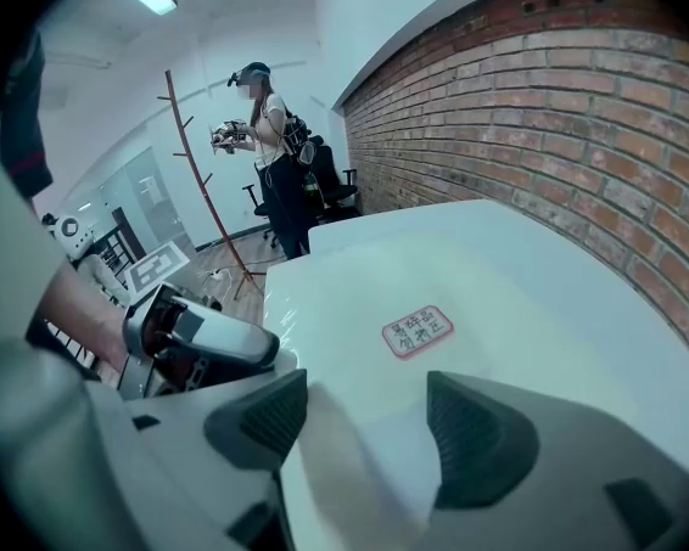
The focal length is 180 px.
depth excess of point 376,192 over point 410,212 (metres): 1.16
viewer distance to point 224,243 (metres): 2.59
measured depth of point 261,301 (metres): 1.42
point 234,333 observed depth (metres): 0.10
sensor-to-point 421,221 distance (metres): 0.41
point 362,195 observed depth (metres): 2.15
distance between point 421,221 and point 376,192 (metres): 1.38
dist point 234,333 to point 410,212 (metres): 0.48
